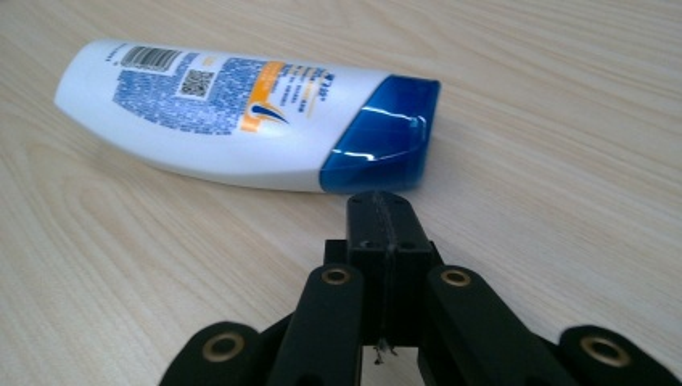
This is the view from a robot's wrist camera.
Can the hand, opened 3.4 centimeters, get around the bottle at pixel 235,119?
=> No.
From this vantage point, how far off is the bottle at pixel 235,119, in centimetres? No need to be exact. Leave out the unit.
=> 14
